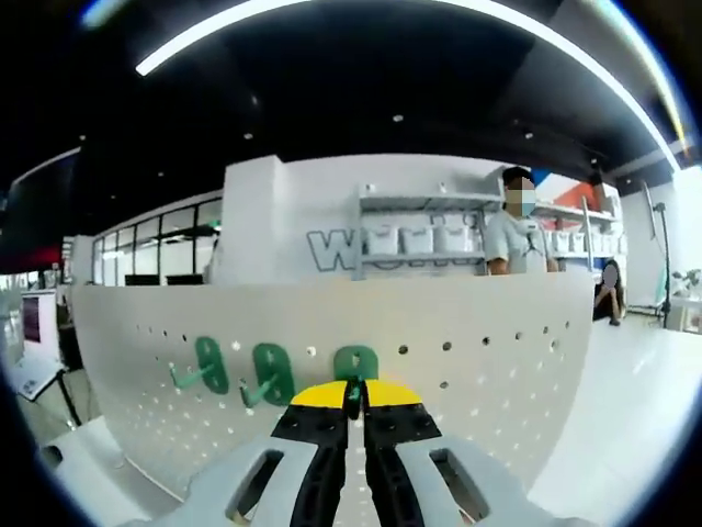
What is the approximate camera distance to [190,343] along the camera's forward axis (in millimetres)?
135

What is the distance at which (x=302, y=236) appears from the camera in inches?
106.06

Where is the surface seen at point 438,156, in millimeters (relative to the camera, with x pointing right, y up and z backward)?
(1056, 1460, -2563)

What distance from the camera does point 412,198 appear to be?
6.878ft

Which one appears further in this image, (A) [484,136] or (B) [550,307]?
(A) [484,136]

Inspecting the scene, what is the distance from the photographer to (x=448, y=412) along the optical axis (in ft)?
0.399

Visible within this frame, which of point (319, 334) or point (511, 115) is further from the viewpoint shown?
point (511, 115)

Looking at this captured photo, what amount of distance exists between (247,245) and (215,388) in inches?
103.29

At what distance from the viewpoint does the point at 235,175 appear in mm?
2509

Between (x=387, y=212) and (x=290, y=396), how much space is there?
2520mm

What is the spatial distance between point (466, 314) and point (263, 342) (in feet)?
0.401

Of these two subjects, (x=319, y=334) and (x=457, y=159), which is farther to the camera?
(x=457, y=159)

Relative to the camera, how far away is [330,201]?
2677 millimetres

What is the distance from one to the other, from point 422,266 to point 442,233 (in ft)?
2.129

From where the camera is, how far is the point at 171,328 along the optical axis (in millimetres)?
137

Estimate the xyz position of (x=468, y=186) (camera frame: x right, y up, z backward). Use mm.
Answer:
(1427, 1070, -2528)

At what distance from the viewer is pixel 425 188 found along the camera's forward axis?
2.577 meters

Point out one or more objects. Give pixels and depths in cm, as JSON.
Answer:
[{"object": "plate", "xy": [494, 373], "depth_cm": 12.0}, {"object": "green hook", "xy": [355, 365], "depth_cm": 12.6}]
